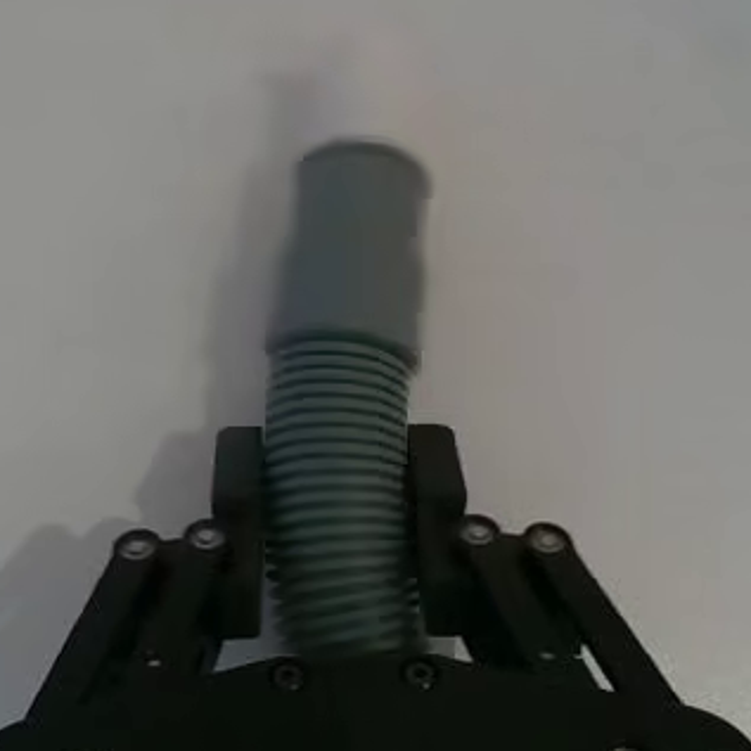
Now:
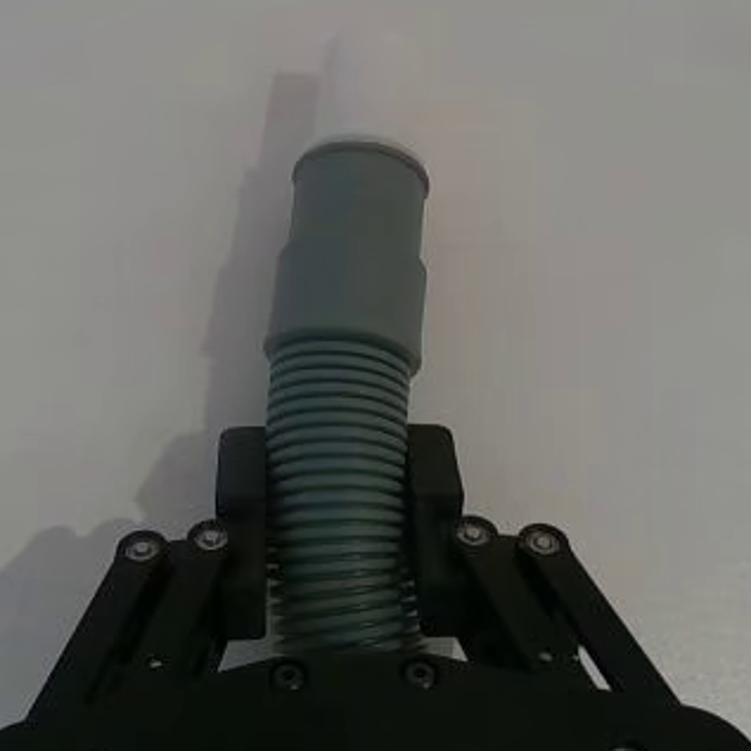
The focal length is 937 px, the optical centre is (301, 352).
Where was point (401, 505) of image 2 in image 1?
[402, 504]
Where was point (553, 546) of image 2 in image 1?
[556, 544]
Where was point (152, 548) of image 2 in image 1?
[148, 547]
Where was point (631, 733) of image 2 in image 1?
on the gripper
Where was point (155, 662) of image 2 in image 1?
[153, 661]
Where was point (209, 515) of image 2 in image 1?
[205, 514]
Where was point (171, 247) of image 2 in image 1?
[171, 246]
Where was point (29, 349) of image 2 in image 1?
[29, 348]
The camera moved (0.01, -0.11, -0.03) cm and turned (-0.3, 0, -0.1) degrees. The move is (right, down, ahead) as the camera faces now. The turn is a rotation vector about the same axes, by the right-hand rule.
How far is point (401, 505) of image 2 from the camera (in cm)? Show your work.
Same point in image 1: (402, 504)
Lens distortion: small
Corrected for the turn = (402, 504) rotated by (0.3, 0, 0.1) degrees = (402, 499)
Shift in y = 499 − 505 = -6 px, too small to triangulate
Depth ≈ 16.2 cm
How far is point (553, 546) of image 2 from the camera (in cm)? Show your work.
Same point in image 1: (556, 544)
Lens distortion: small
Corrected for the turn = (556, 544) rotated by (0.3, 0, 0.1) degrees = (555, 539)
Shift in y = 539 − 546 = -7 px, too small to triangulate
Depth ≈ 15.0 cm
